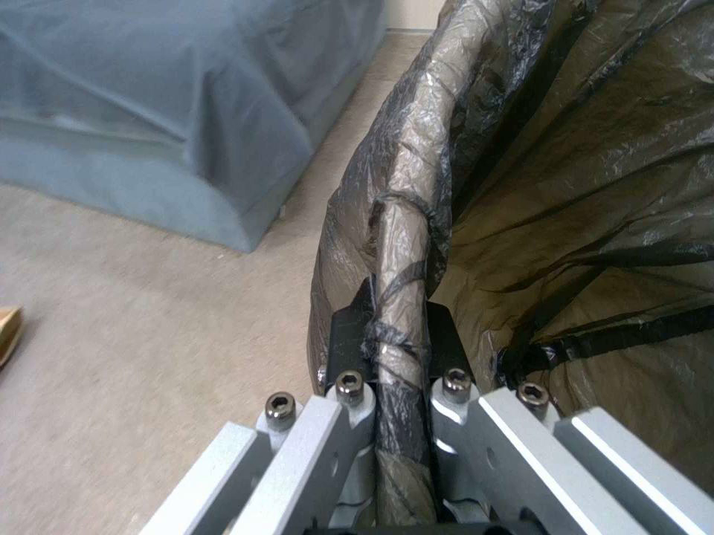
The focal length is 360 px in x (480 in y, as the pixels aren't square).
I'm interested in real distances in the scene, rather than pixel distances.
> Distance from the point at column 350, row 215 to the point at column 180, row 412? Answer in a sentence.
They're about 48.1 centimeters apart.
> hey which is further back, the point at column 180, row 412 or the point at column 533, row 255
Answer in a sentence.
The point at column 180, row 412 is more distant.
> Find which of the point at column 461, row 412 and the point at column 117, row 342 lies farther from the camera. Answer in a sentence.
That's the point at column 117, row 342.
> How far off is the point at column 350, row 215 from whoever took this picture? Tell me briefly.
Approximately 15.5 centimeters.
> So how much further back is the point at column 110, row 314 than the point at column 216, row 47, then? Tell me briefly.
Something like 17.8 centimeters.
